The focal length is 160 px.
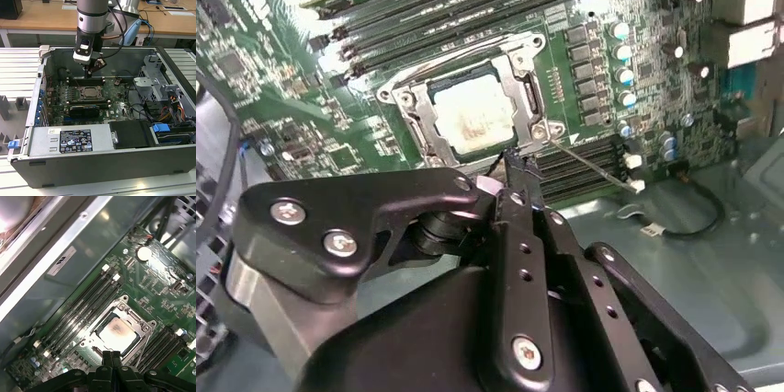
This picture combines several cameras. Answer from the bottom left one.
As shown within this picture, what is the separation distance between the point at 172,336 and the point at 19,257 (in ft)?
0.708

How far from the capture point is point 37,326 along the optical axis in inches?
9.34

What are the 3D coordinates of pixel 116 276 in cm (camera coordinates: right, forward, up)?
(2.6, 22.4, 2.3)

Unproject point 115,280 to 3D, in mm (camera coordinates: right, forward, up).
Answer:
(24, 225, 19)

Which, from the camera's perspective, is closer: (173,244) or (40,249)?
(40,249)

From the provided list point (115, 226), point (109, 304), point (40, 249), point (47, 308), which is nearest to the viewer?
point (40, 249)

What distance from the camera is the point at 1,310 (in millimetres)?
99

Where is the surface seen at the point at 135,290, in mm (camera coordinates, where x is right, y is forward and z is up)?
(55, 239, 6)

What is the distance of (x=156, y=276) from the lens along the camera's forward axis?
237 millimetres

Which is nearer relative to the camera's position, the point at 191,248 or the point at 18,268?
the point at 18,268

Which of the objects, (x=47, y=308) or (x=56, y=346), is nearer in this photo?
(x=47, y=308)

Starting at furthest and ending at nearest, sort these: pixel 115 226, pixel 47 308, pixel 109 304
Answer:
1. pixel 109 304
2. pixel 47 308
3. pixel 115 226

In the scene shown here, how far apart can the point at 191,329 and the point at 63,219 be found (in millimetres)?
227

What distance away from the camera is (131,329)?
0.231 meters

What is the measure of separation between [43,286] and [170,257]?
0.615ft

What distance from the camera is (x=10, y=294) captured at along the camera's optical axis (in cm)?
9.8

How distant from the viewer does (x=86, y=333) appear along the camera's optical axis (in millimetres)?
242

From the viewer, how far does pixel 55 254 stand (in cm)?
9.7

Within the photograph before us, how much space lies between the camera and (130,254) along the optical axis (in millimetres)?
241

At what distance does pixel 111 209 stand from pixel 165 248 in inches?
5.85

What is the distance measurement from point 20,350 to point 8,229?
197 mm

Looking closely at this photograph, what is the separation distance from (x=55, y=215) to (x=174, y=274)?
0.642 feet

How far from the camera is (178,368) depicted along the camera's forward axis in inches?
7.99
